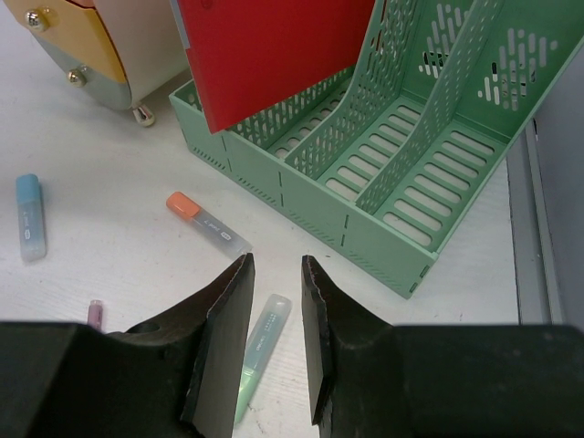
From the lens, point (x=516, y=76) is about 15.3 inches away.
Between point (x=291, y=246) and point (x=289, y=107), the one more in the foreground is point (x=291, y=246).
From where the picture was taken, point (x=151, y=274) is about 14.8 inches away.
